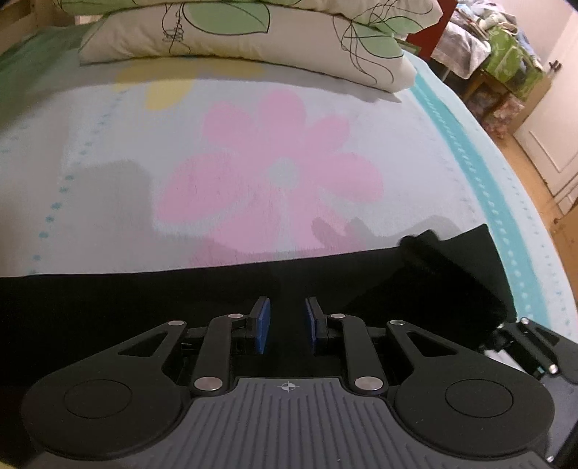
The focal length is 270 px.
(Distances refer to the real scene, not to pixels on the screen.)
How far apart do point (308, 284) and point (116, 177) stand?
0.196 metres

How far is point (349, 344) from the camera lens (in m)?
0.077

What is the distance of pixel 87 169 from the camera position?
20.3cm

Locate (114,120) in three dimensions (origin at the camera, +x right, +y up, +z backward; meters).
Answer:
(-0.205, 0.135, -0.245)

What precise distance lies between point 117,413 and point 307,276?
0.161m

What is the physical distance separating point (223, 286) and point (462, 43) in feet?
5.142

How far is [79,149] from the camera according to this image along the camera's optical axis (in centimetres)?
21.3

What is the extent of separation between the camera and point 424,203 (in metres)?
0.287

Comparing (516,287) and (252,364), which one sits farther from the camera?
(516,287)

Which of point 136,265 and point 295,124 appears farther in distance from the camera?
point 295,124

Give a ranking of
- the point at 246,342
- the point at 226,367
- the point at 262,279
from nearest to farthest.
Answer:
1. the point at 226,367
2. the point at 246,342
3. the point at 262,279

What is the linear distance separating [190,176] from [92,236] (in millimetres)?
103

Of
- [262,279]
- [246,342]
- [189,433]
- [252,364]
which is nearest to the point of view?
[189,433]

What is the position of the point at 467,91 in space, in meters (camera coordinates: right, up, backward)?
(1.107, 0.895, -1.209)

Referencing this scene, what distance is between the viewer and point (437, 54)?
978mm

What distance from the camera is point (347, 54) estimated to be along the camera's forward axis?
0.355 metres

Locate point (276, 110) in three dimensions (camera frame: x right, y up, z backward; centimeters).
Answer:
(-1.5, 15.5, -30.9)

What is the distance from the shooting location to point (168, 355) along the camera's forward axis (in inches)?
2.70

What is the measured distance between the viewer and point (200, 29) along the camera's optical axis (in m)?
0.296

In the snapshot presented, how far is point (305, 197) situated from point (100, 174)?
200mm

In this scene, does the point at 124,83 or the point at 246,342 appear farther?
the point at 124,83

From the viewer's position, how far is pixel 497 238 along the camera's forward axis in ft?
0.983

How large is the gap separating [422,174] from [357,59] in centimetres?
22.1
